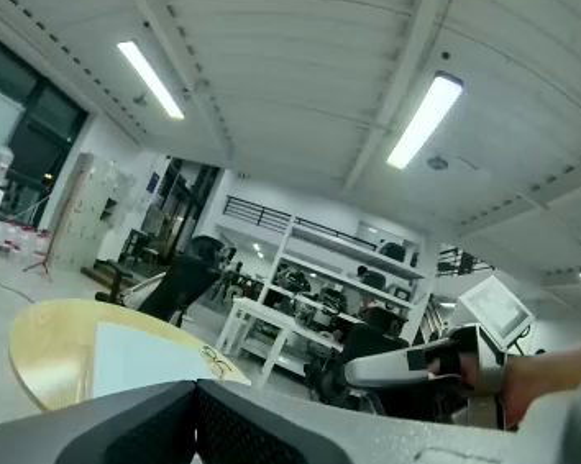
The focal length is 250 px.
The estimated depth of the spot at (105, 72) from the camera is 2.62 m.
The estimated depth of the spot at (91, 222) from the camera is 3.12 m.
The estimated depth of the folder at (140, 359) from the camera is 0.35 m.
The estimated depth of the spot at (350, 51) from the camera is 2.00 m.
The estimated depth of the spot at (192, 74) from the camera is 2.45 m.
